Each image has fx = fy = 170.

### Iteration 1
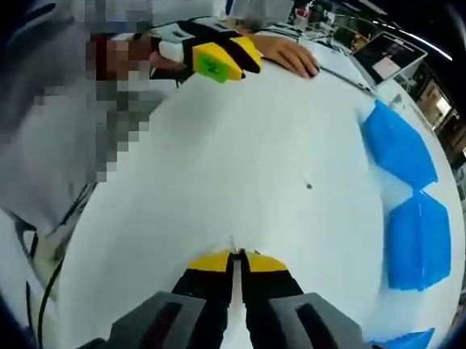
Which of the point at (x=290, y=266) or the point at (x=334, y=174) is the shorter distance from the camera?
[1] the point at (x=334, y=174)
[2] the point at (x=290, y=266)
[2]

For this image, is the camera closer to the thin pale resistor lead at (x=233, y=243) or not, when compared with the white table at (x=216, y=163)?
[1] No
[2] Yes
[2]


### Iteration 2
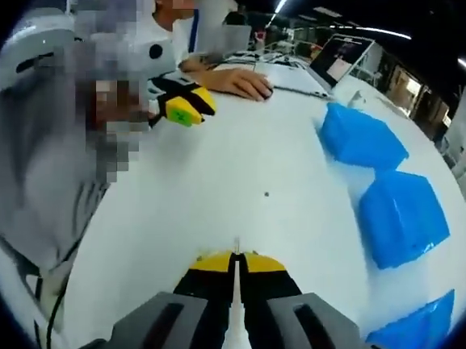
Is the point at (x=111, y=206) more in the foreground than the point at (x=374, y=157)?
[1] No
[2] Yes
[2]

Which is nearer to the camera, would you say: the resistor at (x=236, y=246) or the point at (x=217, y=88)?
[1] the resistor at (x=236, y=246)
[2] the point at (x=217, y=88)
[1]

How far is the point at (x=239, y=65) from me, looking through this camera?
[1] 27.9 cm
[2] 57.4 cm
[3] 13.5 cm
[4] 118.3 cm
[2]

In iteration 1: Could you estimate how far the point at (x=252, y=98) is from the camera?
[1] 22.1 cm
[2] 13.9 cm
[1]

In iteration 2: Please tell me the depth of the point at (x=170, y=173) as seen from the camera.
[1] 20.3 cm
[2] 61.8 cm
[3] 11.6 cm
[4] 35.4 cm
[1]

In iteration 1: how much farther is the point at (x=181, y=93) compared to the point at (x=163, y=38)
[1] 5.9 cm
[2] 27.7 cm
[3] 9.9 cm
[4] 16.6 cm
[3]

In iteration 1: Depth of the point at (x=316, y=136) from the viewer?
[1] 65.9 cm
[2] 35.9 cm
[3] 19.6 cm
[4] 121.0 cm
[3]

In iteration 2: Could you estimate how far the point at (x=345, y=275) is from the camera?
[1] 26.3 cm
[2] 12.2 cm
[2]

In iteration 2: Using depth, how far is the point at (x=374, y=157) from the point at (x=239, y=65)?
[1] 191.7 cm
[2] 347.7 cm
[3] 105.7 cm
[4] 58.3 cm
[4]

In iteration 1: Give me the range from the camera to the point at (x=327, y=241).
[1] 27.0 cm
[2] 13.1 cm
[2]

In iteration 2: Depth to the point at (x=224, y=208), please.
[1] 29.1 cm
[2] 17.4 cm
[2]

